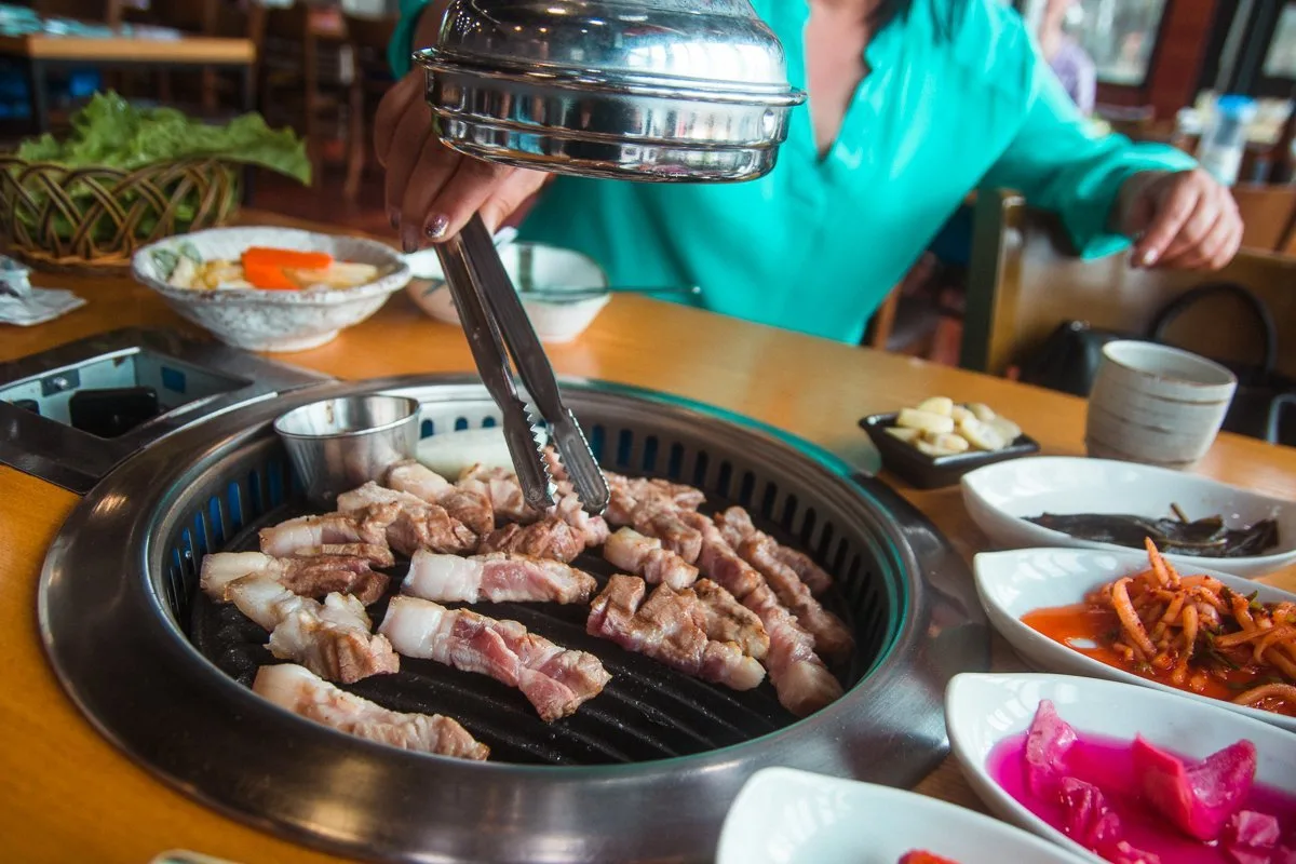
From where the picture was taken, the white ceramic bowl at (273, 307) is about 0.64 m away.
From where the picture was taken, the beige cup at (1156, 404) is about 0.63 m away.
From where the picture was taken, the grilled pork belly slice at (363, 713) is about 0.44 m away.
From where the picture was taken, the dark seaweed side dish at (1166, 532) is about 0.57 m away.
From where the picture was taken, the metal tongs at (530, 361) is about 0.56 m away.
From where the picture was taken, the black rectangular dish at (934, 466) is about 0.60 m away.
